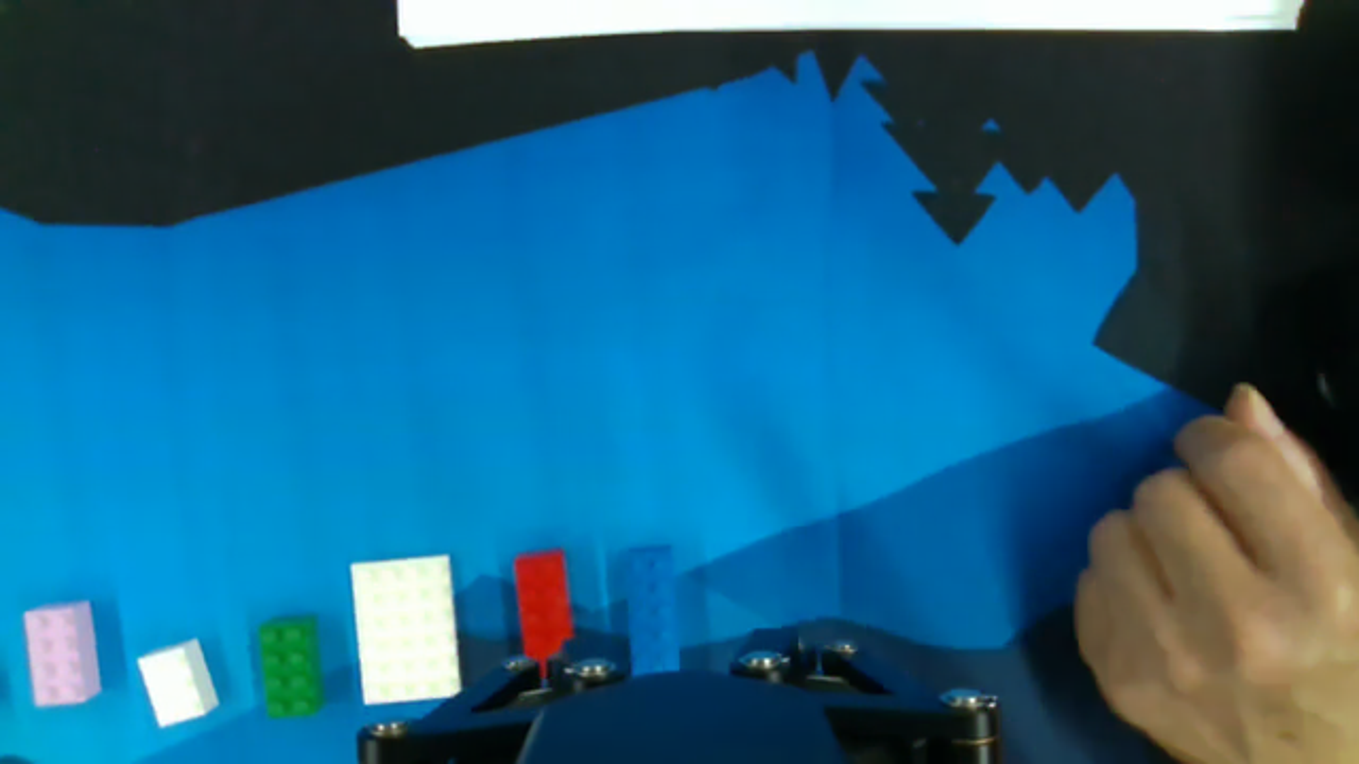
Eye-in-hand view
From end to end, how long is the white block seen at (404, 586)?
4.7 cm
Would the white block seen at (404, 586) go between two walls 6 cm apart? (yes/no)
yes
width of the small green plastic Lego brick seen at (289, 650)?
1.8 cm
